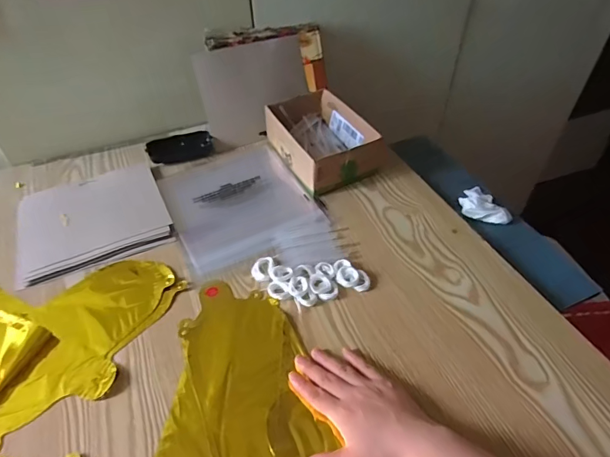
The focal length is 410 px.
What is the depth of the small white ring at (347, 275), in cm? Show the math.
Endpoints: (335, 277), (359, 277)
Actual span ≈ 3.1 cm
Apparent span = 359 - 335 = 24 px
Depth = focal length · actual span / apparent span = 410 · 3.1 / 24 = 53.0 cm
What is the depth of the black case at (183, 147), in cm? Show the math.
Endpoints: (148, 154), (212, 142)
Actual span ≈ 11.6 cm
Apparent span = √((212 - 148)² + (154 - 142)²) = 65 px
Depth = focal length · actual span / apparent span = 410 · 11.6 / 65 = 73.2 cm
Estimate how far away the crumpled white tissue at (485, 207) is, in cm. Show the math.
Endpoints: (463, 191), (508, 223)
Actual span ≈ 8.5 cm
Apparent span = √((508 - 463)² + (223 - 191)²) = 55 px
Depth = focal length · actual span / apparent span = 410 · 8.5 / 55 = 63.4 cm
